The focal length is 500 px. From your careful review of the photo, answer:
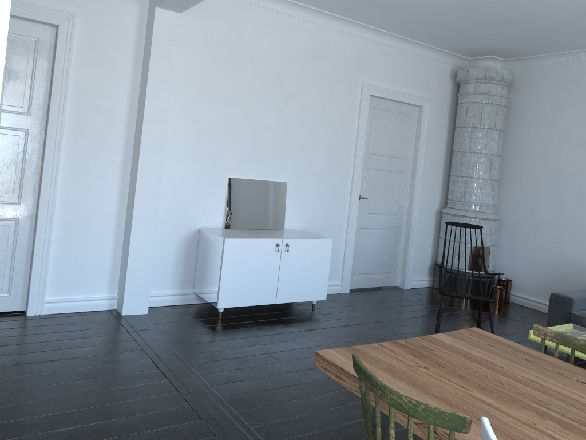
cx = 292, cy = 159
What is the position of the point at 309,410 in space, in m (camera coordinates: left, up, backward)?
(-0.10, -1.48, -2.99)

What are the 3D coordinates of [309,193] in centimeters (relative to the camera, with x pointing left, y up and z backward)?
(-19, -38, -557)

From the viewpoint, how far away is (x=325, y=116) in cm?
563

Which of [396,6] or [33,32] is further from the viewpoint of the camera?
[396,6]

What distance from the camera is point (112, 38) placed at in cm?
432

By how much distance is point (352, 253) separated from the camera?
19.4ft

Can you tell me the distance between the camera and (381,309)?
17.6ft

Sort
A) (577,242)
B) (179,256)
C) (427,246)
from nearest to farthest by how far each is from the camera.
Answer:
(179,256) < (577,242) < (427,246)

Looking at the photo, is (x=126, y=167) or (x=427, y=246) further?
(x=427, y=246)

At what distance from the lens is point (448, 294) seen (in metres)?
4.69

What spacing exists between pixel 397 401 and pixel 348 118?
14.9ft

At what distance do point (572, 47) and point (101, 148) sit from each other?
518cm

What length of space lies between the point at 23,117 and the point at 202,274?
204 centimetres

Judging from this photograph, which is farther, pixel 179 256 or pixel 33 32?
pixel 179 256

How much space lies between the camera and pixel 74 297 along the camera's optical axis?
4.26 meters

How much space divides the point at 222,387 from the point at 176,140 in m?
2.30

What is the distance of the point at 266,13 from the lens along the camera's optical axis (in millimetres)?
5144

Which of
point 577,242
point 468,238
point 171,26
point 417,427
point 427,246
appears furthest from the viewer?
point 427,246

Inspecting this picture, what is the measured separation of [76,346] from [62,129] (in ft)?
5.59

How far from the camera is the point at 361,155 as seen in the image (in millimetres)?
5922

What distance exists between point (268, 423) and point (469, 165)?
450 centimetres

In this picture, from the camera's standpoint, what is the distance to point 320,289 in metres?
5.01

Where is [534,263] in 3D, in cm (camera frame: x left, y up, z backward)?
(-296, -127, -617)
